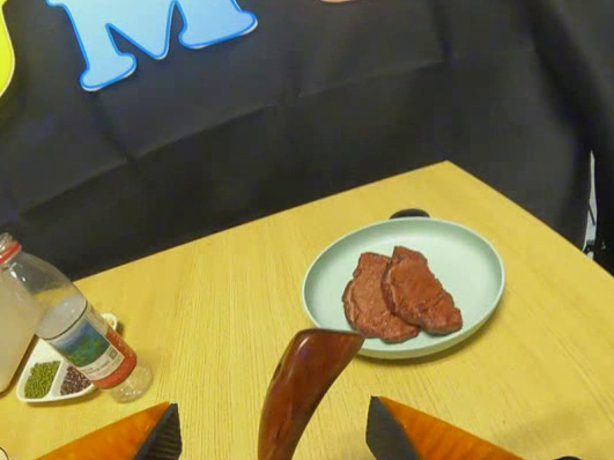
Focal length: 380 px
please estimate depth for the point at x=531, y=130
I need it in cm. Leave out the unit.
67.1
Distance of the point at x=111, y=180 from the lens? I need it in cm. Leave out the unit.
67.3
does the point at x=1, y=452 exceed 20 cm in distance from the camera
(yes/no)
yes
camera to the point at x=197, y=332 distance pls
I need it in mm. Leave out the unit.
404
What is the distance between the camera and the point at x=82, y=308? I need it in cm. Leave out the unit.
28.8
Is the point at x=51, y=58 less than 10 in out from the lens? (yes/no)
no
